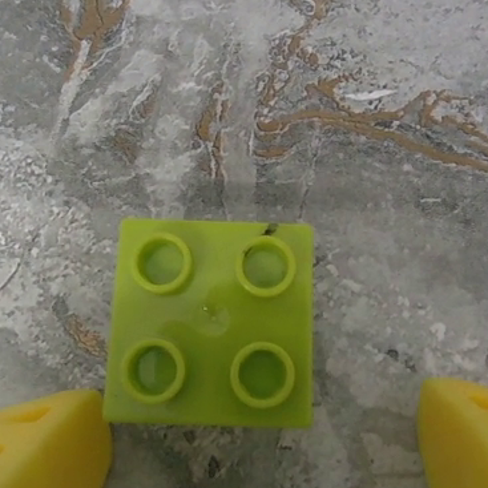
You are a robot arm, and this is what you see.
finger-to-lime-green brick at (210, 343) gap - 2 centimeters
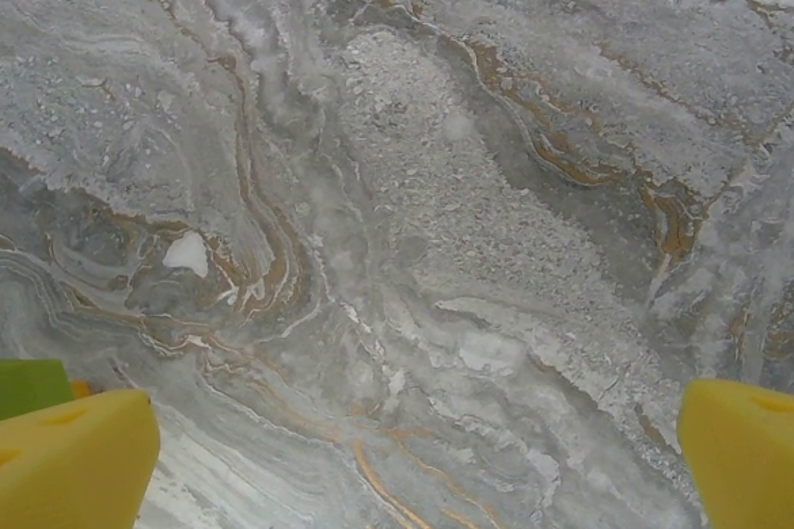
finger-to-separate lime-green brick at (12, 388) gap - 13 centimeters
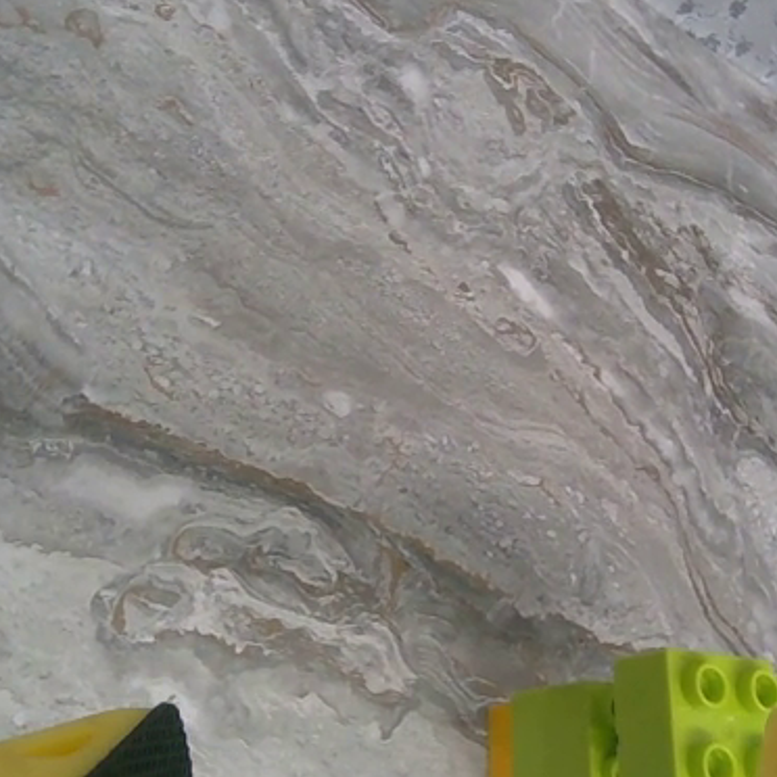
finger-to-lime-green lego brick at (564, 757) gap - 13 centimeters
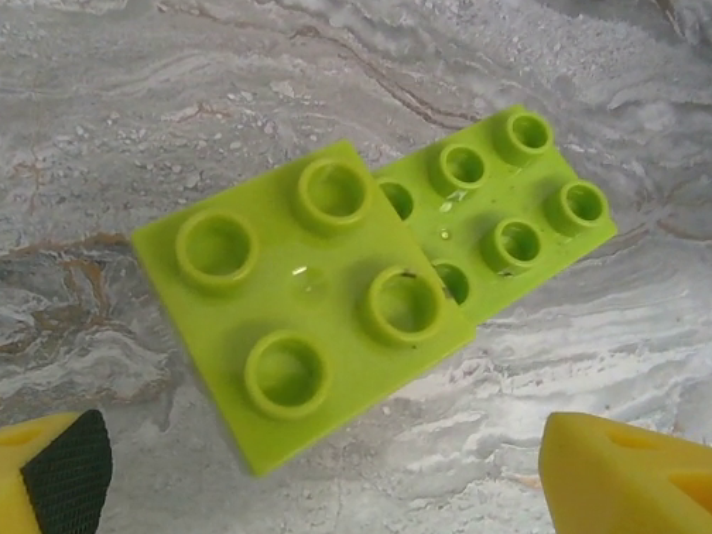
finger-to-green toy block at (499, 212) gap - 5 centimeters
